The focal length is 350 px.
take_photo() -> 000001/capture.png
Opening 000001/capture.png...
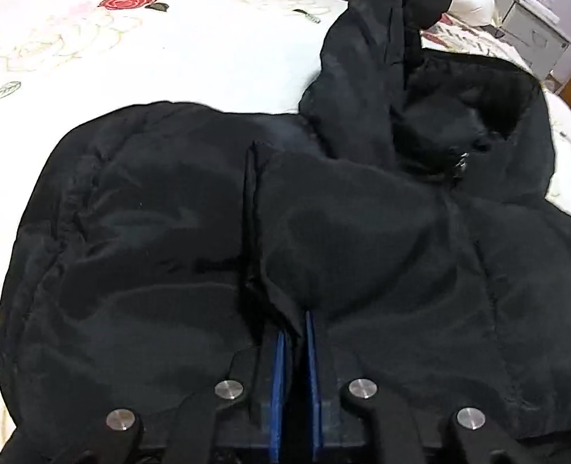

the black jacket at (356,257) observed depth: 137 mm.
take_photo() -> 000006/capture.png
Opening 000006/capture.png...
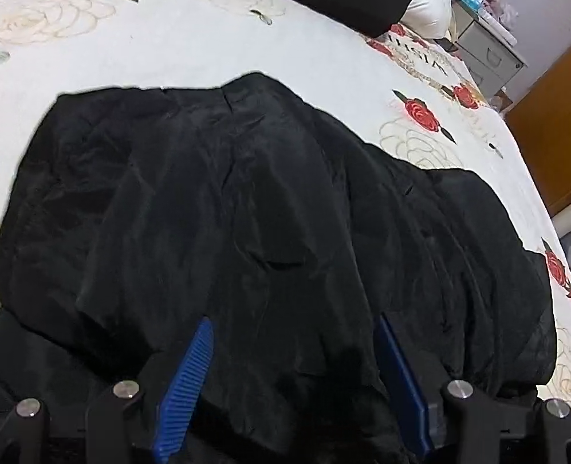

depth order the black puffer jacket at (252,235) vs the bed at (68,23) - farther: The bed.
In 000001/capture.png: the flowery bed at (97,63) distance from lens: 279 mm.
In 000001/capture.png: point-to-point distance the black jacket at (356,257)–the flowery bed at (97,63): 309 mm.
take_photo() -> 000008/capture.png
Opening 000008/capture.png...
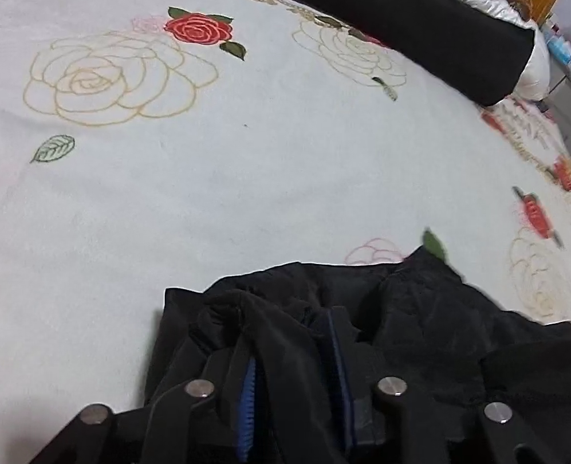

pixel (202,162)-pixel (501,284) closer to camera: Pixel (202,162).
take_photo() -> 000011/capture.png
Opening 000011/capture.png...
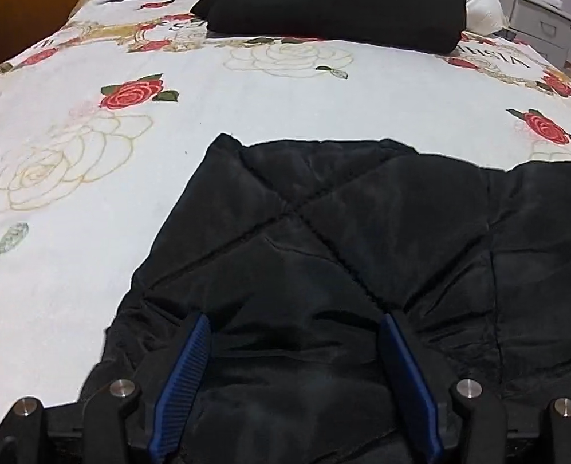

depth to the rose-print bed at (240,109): 361 mm.
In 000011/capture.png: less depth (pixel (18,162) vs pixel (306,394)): Pixel (306,394).
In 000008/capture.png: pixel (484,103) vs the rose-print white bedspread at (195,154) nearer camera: The rose-print white bedspread at (195,154).
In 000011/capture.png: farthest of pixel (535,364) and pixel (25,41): Pixel (25,41).
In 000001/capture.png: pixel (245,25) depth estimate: 396 mm.
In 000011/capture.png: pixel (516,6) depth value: 919 mm.
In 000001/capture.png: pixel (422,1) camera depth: 592 mm.
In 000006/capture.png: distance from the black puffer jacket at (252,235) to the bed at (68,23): 398 mm.
